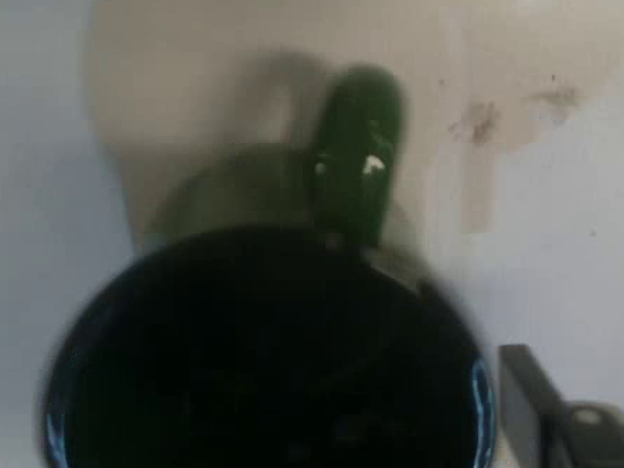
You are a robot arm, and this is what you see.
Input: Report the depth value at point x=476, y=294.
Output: The estimated depth of point x=476, y=294 from the camera is 0.224 m.
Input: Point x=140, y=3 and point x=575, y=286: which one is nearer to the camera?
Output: Of point x=140, y=3 and point x=575, y=286, the camera is closer to point x=140, y=3.
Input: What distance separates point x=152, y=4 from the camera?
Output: The range from the camera to point x=152, y=4 is 0.194 m.
